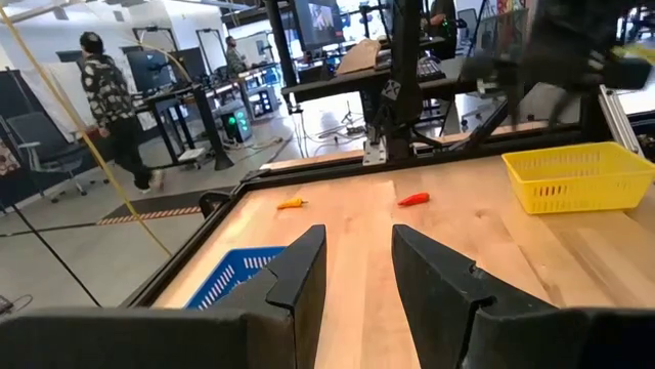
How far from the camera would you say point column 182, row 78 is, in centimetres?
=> 381.7 cm.
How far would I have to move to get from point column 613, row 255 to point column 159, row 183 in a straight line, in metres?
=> Roughly 4.157 m.
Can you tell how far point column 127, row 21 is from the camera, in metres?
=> It's 4.682 m away.
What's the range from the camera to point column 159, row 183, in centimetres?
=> Roughly 382.6 cm from the viewpoint.
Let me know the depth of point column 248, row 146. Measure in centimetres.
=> It's about 442.8 cm away.
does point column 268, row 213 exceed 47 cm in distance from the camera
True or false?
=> true
